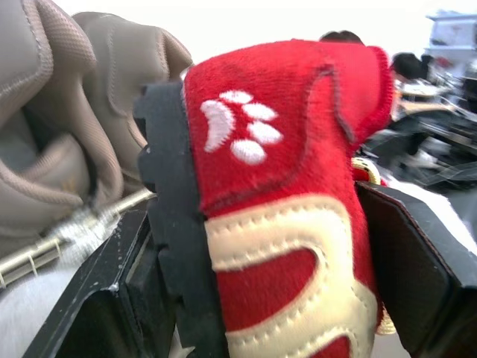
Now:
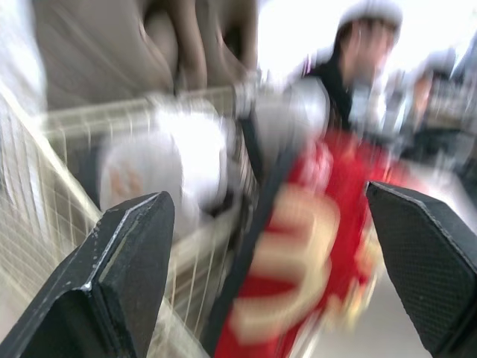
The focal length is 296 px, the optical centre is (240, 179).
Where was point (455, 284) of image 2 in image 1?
on the gripper
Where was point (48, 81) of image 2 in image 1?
out of view
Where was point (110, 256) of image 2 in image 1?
on the gripper
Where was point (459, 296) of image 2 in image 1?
on the gripper
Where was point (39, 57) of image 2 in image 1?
out of view
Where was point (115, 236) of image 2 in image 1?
on the gripper
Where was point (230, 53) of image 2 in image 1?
hidden
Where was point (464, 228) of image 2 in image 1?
on the gripper
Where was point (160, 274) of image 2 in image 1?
on the gripper
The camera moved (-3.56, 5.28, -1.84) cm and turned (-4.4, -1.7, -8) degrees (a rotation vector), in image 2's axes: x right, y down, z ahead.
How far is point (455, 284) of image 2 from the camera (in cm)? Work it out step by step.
In image 1: it moves with the camera, so can't triangulate
Depth by eye: about 5.9 cm
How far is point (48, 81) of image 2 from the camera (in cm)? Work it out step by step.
In image 1: out of view, so can't triangulate
Depth by eye: about 12.8 cm
